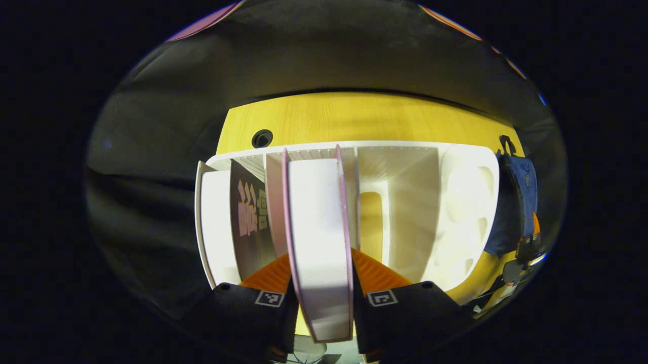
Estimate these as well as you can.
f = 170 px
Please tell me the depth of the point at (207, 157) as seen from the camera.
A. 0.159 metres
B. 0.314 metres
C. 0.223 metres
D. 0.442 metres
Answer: D. 0.442 metres
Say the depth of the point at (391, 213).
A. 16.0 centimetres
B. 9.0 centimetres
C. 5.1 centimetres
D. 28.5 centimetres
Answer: D. 28.5 centimetres
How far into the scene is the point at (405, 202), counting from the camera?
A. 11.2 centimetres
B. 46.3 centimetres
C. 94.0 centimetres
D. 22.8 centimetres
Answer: D. 22.8 centimetres
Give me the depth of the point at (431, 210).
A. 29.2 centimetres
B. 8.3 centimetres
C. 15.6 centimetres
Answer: C. 15.6 centimetres
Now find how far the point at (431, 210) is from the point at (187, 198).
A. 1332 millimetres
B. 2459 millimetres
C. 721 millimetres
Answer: C. 721 millimetres
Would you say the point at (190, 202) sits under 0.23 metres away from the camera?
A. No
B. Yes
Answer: A. No
